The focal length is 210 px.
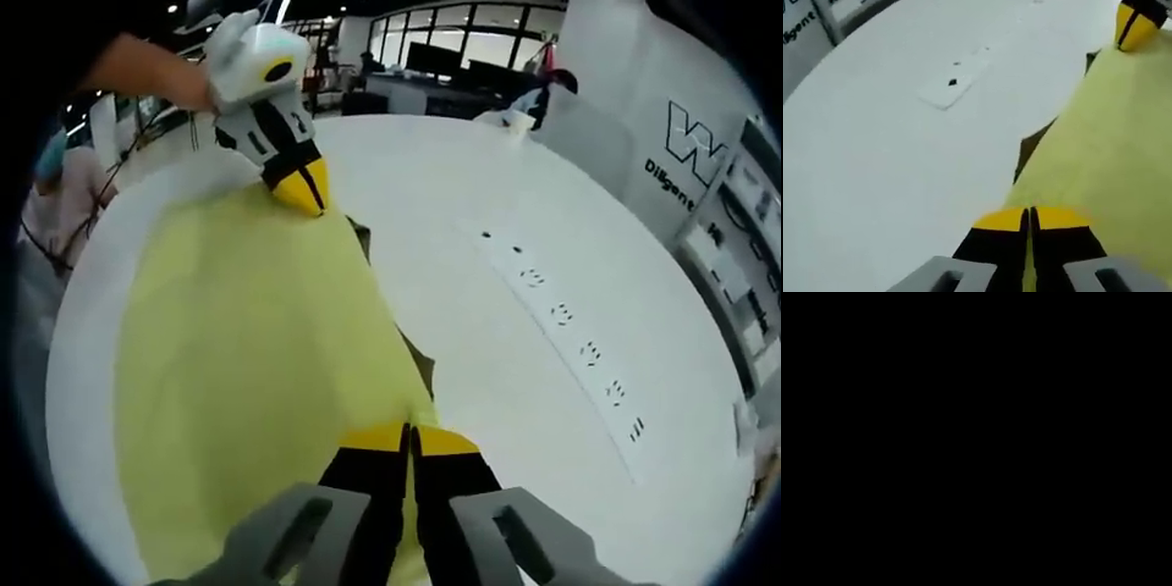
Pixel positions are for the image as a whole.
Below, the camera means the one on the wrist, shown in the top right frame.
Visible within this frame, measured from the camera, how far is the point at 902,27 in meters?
0.40

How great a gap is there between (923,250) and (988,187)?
0.221 feet

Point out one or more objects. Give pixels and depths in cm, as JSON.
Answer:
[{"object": "table", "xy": [882, 140], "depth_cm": 20.8}, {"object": "dark template", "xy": [1031, 150], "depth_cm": 15.2}]

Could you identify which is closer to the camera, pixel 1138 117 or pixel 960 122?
pixel 1138 117

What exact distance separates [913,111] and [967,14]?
23.1 cm

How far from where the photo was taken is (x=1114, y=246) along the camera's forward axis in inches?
3.70

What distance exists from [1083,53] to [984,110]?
125mm

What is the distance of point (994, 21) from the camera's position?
285 millimetres

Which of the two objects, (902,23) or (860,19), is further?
(860,19)

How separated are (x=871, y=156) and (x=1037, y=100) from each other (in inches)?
6.74

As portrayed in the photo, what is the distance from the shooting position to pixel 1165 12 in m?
0.11

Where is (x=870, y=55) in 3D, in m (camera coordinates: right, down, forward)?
(-0.219, -0.159, 0.358)

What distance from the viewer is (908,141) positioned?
195 mm

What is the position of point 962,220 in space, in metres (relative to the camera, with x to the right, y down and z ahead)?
(-0.012, 0.051, 0.140)

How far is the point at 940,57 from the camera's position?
26.3 centimetres

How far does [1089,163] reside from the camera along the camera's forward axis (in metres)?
0.13

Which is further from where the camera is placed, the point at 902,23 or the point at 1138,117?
the point at 902,23

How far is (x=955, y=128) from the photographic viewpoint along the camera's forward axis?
186mm
